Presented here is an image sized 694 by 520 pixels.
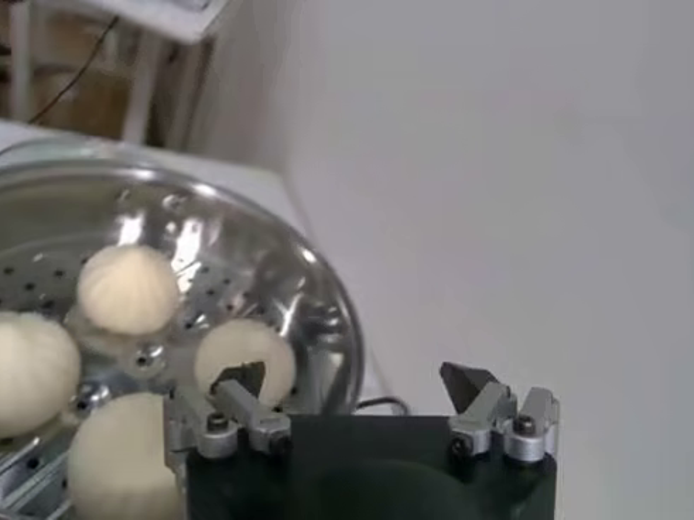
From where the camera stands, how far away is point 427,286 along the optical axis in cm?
52.1

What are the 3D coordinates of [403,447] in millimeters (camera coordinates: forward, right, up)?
(149, 18, -60)

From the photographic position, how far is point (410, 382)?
0.529 metres

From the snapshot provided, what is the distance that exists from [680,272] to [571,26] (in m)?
0.222

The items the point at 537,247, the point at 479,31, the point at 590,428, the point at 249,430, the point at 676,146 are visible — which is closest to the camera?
the point at 249,430

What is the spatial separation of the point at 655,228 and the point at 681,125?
0.071 metres

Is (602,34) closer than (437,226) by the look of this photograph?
Yes

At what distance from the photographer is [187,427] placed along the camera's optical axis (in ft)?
0.493

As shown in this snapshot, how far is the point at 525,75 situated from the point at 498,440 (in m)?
0.377

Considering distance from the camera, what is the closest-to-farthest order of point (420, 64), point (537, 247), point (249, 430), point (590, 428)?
point (249, 430)
point (590, 428)
point (537, 247)
point (420, 64)

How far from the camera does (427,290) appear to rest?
0.520 meters

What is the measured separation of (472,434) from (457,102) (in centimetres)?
42.7

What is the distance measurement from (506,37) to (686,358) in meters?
0.320

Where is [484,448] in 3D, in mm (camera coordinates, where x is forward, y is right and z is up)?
(150, 44, -60)

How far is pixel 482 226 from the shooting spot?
0.463 m

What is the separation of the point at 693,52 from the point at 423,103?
10.79 inches

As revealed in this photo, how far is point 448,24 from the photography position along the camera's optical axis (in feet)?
1.719

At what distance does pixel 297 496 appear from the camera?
0.127 metres

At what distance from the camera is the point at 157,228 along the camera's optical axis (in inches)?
15.91

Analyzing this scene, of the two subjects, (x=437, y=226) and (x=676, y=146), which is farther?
(x=437, y=226)

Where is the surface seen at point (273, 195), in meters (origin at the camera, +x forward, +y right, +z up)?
(0.766, -0.121, 0.105)

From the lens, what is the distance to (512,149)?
441mm

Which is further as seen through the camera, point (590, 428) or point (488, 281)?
point (488, 281)
